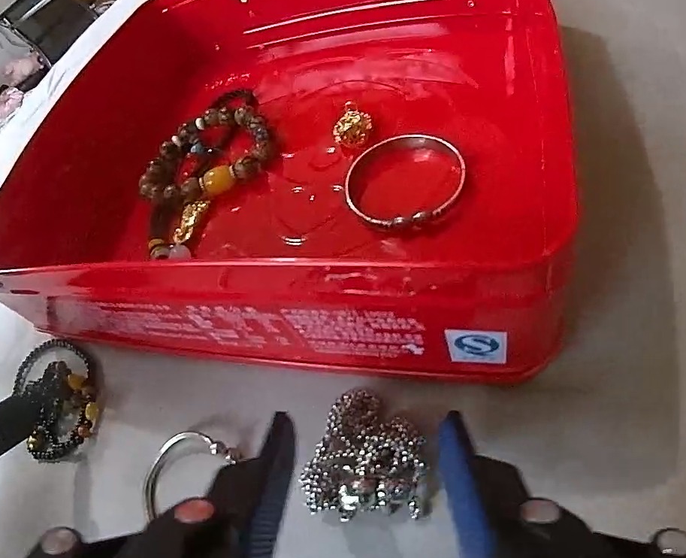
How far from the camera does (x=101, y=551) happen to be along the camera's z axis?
6.5cm

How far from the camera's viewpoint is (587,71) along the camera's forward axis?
19.3 centimetres

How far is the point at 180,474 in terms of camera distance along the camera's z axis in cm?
15.2

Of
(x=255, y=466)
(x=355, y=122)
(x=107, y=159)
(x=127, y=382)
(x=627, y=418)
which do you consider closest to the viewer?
(x=255, y=466)

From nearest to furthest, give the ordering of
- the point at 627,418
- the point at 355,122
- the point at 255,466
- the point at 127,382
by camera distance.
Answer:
the point at 255,466 → the point at 627,418 → the point at 127,382 → the point at 355,122

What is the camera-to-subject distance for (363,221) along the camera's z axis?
7.04 inches

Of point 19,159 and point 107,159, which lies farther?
point 107,159

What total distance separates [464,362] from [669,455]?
0.071 meters

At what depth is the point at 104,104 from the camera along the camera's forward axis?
24.7 centimetres

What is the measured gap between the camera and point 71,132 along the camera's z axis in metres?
0.227

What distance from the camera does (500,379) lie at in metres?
0.127

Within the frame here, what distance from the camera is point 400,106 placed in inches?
8.49

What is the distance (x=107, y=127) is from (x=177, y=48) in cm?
8.9

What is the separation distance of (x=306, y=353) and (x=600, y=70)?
0.199 meters

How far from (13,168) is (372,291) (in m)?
0.215

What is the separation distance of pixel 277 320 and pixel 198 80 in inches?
9.93

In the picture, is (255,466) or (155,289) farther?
(155,289)

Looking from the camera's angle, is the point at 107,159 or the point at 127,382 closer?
the point at 127,382

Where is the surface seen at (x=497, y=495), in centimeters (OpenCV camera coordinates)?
(3.0, 4.2, 7.9)

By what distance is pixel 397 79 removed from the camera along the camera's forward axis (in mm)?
228

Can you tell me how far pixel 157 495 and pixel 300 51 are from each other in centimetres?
26.4

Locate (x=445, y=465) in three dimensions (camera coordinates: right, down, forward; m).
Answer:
(0.025, 0.045, 0.104)

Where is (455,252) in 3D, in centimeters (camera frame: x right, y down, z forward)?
(4.0, -1.0, 16.3)
